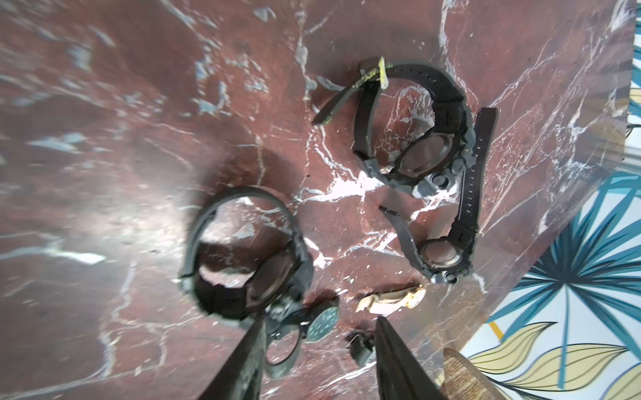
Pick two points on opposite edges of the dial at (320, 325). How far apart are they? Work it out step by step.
Physical size ≈ 3.8 cm
Opposite edges: (306, 338), (338, 311)
Apparent size = √((338 - 306)² + (338 - 311)²) = 42 px
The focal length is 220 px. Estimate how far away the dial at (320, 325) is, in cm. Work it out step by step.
Distance from the camera = focal length · physical size / apparent size = 220 · 3.8 / 42 = 19.9 cm
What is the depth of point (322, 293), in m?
0.216
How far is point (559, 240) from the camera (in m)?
0.521
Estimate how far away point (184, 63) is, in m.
0.102
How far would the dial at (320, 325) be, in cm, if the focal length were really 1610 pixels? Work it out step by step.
Distance from the camera = focal length · physical size / apparent size = 1610 · 3.8 / 42 = 145.7 cm
